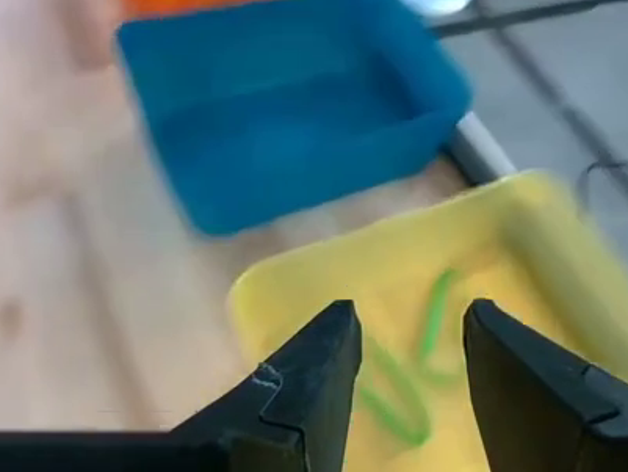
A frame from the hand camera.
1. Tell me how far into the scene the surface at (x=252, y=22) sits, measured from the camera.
33.5 centimetres
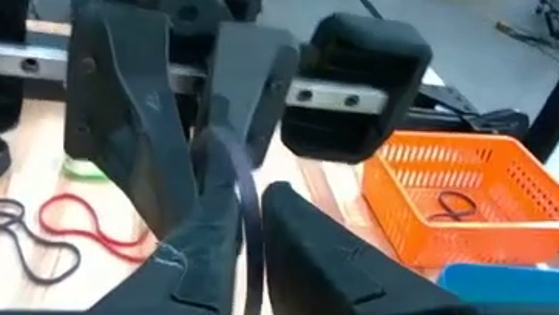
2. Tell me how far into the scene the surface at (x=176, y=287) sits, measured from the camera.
6.2 centimetres
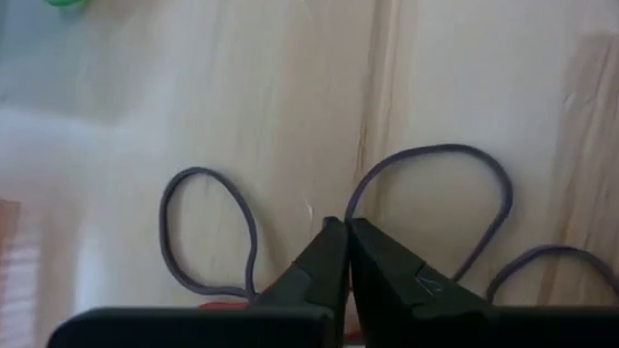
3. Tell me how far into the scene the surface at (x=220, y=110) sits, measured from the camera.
12.8 centimetres
